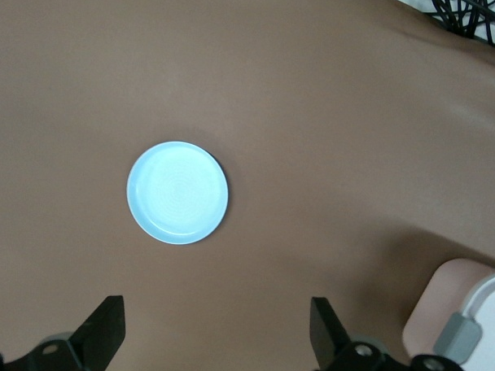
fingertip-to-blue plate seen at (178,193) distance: 0.43 meters
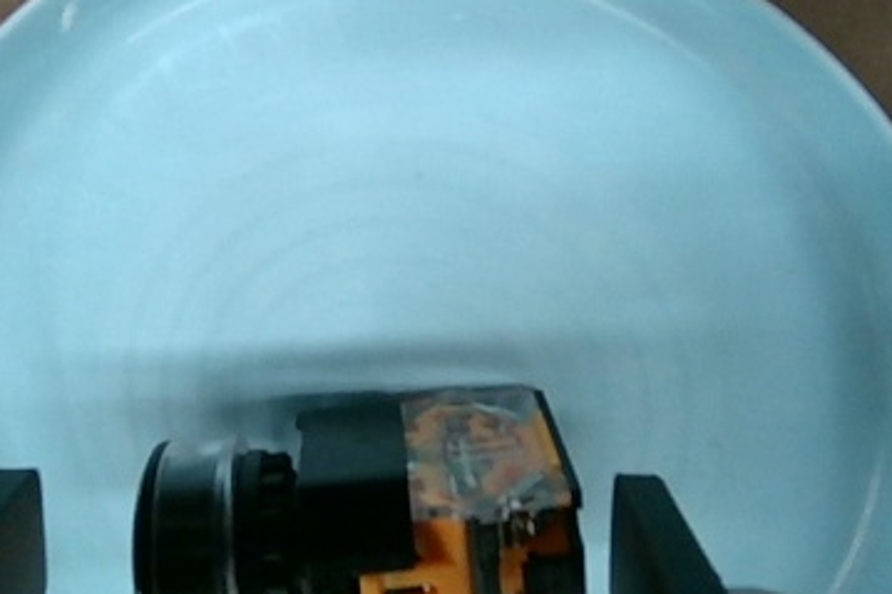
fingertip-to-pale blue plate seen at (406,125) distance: 0.07 meters
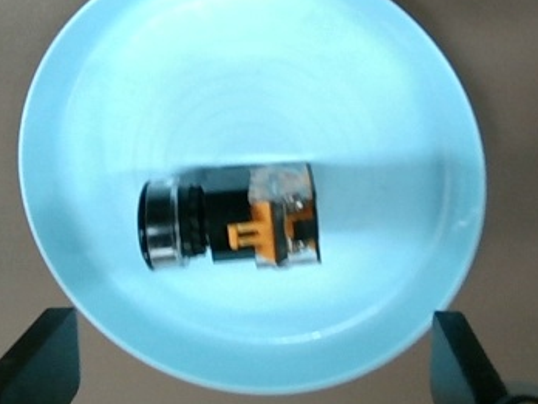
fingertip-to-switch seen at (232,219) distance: 0.06 meters
